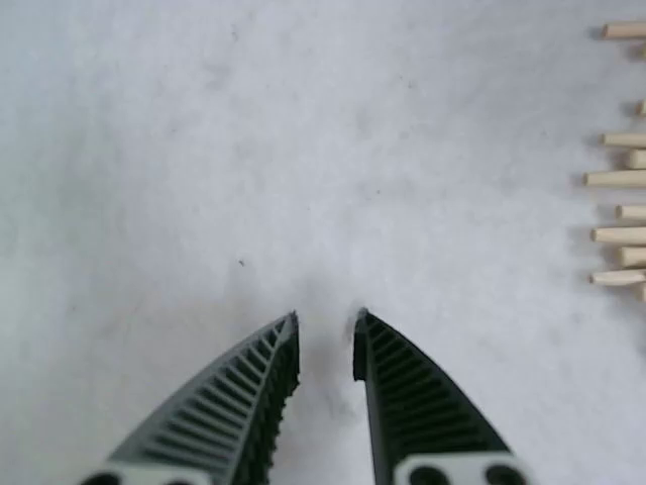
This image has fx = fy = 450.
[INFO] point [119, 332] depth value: 14.9 centimetres
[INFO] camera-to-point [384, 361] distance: 10.6 centimetres
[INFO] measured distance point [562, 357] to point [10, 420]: 17.4 centimetres
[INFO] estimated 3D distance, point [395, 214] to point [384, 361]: 5.0 centimetres
